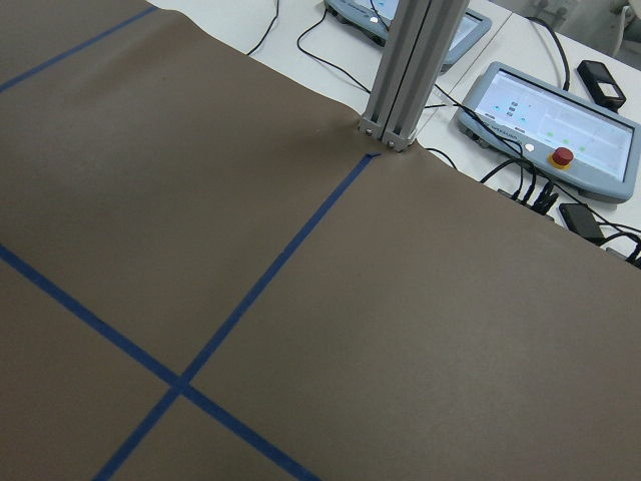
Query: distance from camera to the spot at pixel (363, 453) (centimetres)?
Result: ~37.9 centimetres
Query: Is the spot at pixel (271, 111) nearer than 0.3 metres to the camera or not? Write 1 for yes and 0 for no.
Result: 0
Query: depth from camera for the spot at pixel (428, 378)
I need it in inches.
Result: ~16.7 inches
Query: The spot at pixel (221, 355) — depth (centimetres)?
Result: ~40.6 centimetres
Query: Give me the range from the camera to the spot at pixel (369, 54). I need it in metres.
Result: ~0.883 metres
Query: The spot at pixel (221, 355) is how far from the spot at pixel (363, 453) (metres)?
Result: ~0.145 metres
